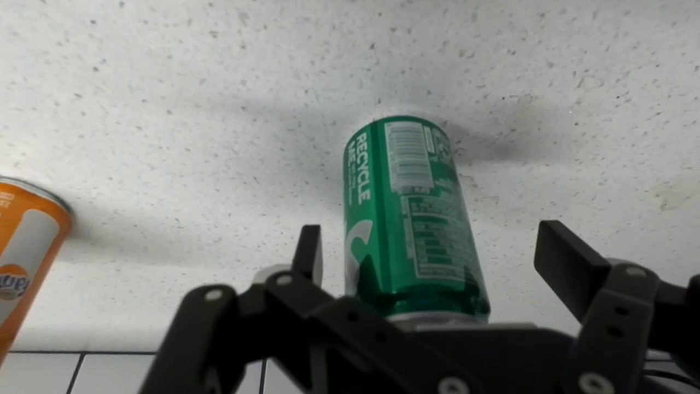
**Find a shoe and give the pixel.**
I can't answer that: there isn't a shoe in the photo.

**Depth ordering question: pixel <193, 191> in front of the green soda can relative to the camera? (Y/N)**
N.

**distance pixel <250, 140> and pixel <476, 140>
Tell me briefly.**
It's about 12.0 centimeters.

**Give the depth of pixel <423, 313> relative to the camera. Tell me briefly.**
About 13.1 centimeters.

